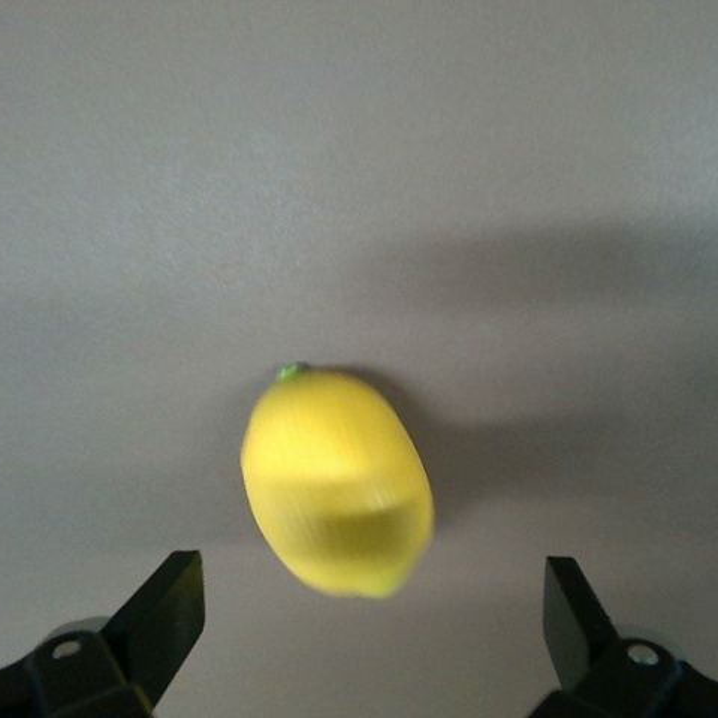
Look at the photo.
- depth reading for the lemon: 201 mm
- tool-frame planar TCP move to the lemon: 16 mm left, 20 mm up
